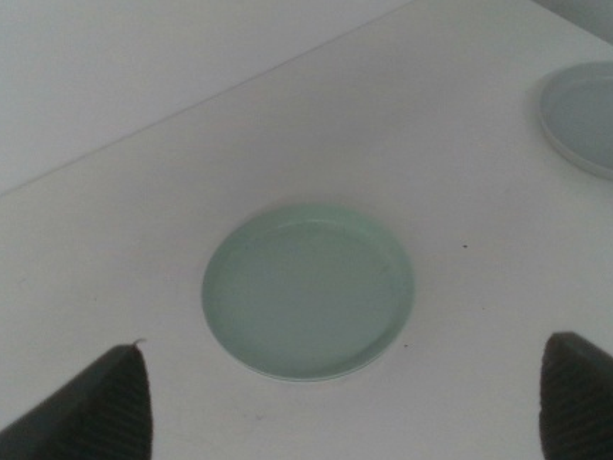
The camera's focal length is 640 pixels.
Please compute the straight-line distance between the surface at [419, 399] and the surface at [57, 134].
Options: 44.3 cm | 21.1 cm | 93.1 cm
44.3 cm
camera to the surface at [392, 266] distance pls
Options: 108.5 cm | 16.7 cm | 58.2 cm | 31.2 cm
58.2 cm
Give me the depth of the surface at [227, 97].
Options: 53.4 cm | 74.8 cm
74.8 cm
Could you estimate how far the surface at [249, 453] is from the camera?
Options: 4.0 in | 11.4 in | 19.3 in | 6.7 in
19.3 in
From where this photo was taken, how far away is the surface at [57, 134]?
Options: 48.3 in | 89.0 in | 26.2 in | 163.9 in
26.2 in
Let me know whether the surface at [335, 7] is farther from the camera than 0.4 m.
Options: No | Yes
Yes
